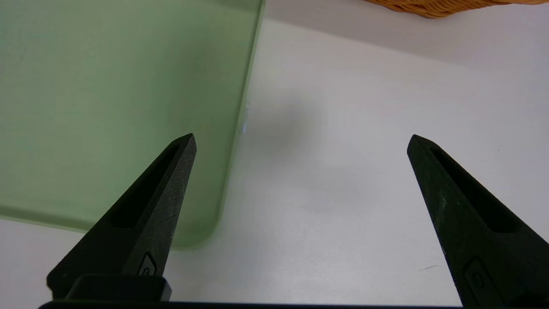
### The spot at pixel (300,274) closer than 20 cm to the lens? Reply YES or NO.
NO

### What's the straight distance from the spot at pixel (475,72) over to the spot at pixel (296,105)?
around 18.4 cm

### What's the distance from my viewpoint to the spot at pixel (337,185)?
around 25.8 cm

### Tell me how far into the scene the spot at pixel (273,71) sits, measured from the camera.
around 26.4 cm

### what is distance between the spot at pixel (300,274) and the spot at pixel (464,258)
around 18.8 cm

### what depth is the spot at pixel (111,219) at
around 7.4 cm

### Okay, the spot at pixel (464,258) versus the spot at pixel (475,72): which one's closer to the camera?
the spot at pixel (464,258)

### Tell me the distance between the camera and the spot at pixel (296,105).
around 26.3 cm

